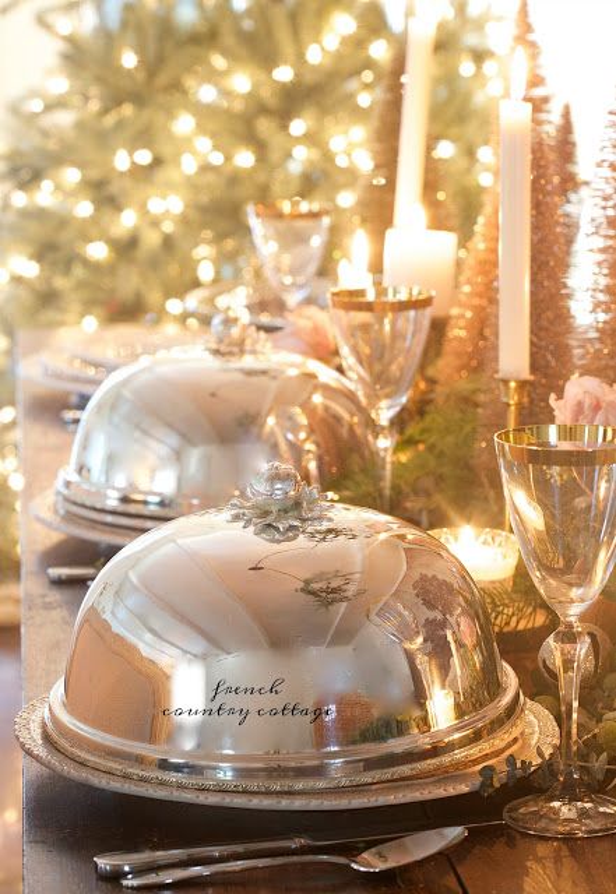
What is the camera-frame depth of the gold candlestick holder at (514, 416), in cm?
148.4
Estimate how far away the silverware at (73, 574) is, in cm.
157.8
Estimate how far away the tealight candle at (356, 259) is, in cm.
184.1
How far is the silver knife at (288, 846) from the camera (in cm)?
108.2
